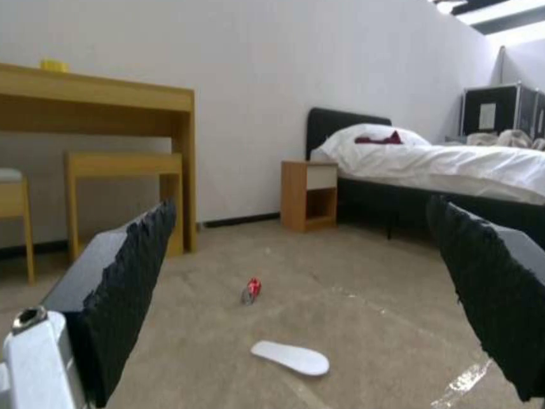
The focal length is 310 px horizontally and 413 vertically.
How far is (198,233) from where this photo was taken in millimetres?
2445

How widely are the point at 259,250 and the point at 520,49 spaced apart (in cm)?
605.8

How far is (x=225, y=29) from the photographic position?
2.515m

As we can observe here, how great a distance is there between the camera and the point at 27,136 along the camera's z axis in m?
1.832

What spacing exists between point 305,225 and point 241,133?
2.652 ft

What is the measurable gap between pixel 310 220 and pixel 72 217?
1.666 metres

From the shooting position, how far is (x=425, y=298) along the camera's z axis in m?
1.453

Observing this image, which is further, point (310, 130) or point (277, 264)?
point (310, 130)

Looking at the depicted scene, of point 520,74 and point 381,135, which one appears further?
point 520,74

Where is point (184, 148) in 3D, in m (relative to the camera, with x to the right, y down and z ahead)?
(-0.564, -0.272, 2.022)

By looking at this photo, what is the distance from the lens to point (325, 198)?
2717 mm

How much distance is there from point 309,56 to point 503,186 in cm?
190.6

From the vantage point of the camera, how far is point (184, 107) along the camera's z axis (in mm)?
1918

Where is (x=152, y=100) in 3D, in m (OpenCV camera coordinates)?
(-0.691, -0.452, 1.819)

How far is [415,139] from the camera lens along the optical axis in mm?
2907

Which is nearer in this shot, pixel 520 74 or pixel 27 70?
pixel 27 70

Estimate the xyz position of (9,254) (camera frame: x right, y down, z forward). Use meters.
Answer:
(-1.535, 0.221, 1.832)

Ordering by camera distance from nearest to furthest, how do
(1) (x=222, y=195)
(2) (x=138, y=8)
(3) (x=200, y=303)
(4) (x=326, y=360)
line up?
(4) (x=326, y=360) < (3) (x=200, y=303) < (2) (x=138, y=8) < (1) (x=222, y=195)

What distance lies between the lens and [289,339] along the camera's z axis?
1.129 meters

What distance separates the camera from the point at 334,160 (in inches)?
111.13

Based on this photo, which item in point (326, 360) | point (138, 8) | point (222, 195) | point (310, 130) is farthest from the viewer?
point (310, 130)

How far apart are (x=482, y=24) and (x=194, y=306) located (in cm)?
668.1

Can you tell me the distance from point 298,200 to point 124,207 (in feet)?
4.264
